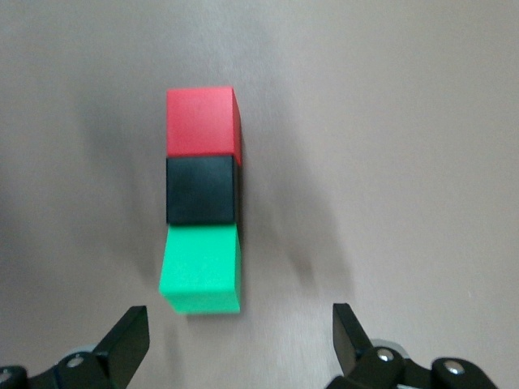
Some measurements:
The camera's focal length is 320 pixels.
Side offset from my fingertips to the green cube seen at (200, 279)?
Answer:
Left by 1.7cm.
